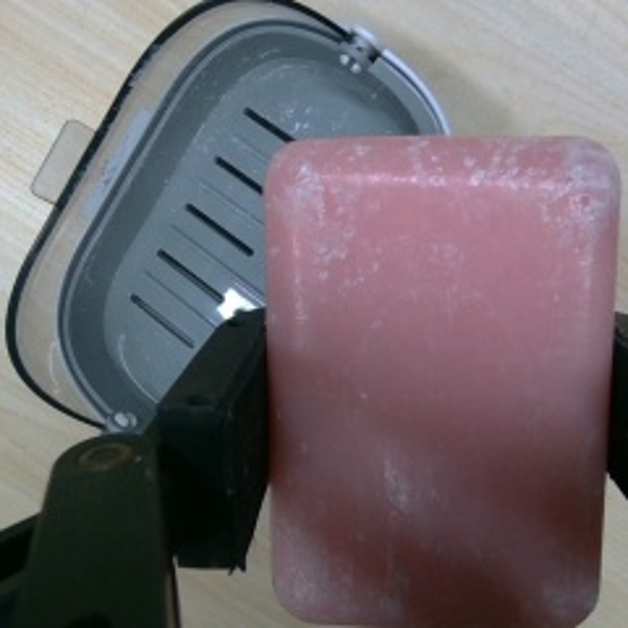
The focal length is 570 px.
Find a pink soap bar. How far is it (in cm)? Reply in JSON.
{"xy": [440, 236], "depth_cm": 7.8}
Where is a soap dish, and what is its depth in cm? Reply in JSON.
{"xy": [255, 77], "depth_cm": 16.0}
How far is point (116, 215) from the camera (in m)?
0.160
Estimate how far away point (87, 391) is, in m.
0.157
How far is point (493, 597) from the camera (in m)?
0.085
